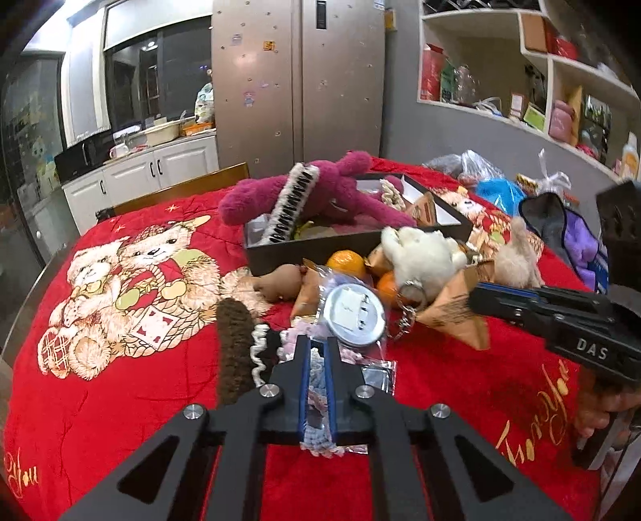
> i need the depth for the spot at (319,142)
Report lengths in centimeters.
117.1 centimeters from the camera.
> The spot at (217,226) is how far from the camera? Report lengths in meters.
Maybe 0.358 meters.
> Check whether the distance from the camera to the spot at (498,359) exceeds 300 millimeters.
No
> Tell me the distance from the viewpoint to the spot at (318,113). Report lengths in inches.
Somewhere near 41.9 inches.
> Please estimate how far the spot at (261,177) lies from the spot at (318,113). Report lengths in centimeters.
Roughly 45.5 centimeters.
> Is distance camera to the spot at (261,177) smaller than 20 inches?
No
